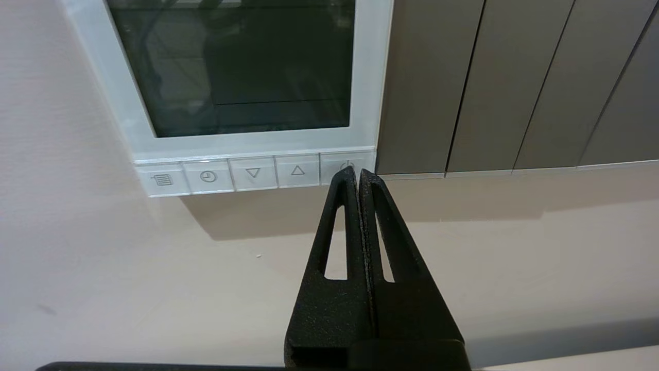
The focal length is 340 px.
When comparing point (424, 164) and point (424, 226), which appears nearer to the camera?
point (424, 164)

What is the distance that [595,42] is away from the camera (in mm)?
110

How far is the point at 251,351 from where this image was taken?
240 millimetres

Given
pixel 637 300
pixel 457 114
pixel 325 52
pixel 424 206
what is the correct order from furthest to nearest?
pixel 637 300 → pixel 424 206 → pixel 457 114 → pixel 325 52

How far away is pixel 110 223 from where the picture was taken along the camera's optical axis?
155 mm

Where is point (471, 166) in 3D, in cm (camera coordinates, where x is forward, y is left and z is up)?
(13.4, -5.7, 0.9)

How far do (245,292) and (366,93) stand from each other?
14.3 centimetres

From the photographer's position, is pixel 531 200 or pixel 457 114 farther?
pixel 531 200

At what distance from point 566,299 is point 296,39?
273mm

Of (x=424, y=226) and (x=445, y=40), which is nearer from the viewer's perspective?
(x=445, y=40)

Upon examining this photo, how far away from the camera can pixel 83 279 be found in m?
0.176

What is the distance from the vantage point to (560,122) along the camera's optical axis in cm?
12.6

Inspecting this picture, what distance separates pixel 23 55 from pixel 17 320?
16.4 centimetres

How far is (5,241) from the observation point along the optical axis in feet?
0.507

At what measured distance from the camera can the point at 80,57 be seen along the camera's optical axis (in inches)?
4.36

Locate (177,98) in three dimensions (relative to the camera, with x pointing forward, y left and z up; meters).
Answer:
(0.104, 0.048, 0.029)

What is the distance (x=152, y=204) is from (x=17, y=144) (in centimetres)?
5.2

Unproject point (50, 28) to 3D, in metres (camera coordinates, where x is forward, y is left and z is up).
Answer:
(0.105, 0.088, 0.051)

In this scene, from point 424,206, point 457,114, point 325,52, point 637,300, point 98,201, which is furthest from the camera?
point 637,300

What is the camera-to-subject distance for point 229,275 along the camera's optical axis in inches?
7.36

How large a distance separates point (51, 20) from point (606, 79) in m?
0.187

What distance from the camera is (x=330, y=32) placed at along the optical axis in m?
0.096

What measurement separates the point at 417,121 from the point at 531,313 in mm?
220
